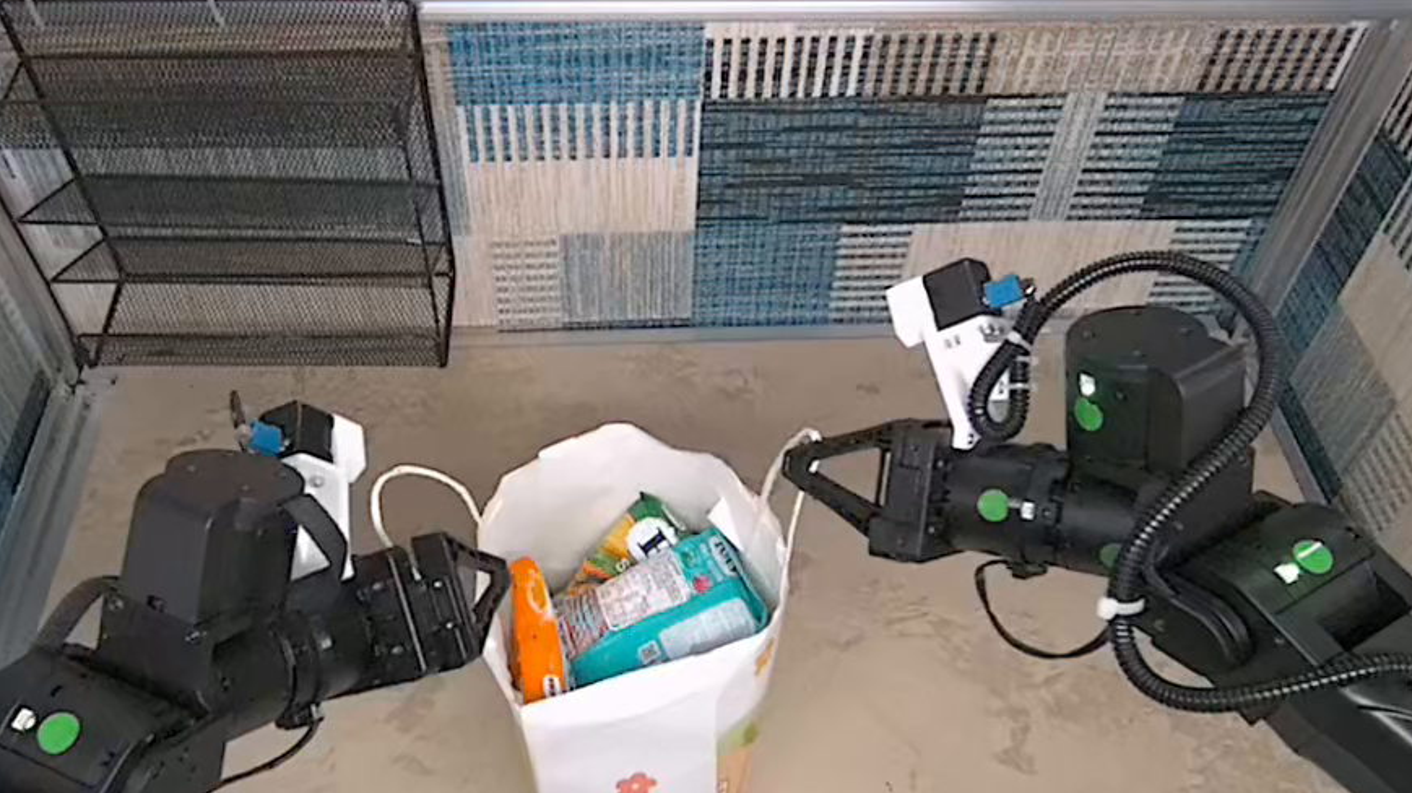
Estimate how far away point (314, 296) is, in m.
1.23
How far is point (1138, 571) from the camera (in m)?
0.51
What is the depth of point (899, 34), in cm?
104.6
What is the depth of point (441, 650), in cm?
60.5
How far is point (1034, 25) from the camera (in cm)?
104.6
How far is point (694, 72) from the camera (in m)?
1.07
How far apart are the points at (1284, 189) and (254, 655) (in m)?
1.07
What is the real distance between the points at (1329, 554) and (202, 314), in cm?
103.8
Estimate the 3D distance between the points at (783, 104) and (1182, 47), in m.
0.34
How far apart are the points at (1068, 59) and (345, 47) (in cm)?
61.8
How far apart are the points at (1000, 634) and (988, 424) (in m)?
0.11
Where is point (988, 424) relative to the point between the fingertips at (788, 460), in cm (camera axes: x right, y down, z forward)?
8.5, -1.8, -8.2
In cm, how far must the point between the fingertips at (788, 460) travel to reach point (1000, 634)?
14.5
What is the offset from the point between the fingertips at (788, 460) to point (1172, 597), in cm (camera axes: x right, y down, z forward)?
13.2, 5.5, -17.5
